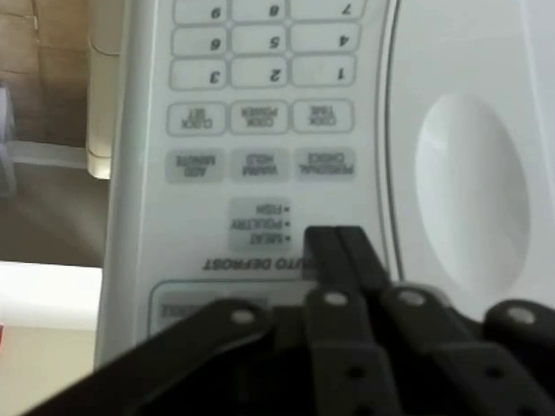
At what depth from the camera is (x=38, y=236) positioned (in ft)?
7.796

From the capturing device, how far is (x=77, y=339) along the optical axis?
2.315 m

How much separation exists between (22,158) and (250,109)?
7.958 feet

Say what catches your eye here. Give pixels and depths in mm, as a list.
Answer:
- control panel (260, 141): 193 mm
- auto defrost label (248, 265): 179 mm

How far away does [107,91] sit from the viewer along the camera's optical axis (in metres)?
0.431

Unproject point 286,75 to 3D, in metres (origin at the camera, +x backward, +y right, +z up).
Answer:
(-0.202, 0.002, 0.040)

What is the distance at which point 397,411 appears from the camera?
9.1 centimetres

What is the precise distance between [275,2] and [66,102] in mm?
2170

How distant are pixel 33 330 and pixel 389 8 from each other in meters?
2.300

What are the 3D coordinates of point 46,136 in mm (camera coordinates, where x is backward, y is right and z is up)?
(-2467, -890, 276)

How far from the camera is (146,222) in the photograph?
184 mm

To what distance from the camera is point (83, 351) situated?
2.314 m

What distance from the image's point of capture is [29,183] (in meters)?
2.428

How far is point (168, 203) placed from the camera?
0.186 meters

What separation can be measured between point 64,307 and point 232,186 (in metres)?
1.990

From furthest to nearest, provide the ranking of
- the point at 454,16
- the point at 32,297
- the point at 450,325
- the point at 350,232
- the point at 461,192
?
the point at 32,297, the point at 454,16, the point at 461,192, the point at 350,232, the point at 450,325

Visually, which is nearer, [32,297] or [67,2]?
[67,2]

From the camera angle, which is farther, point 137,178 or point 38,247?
point 38,247
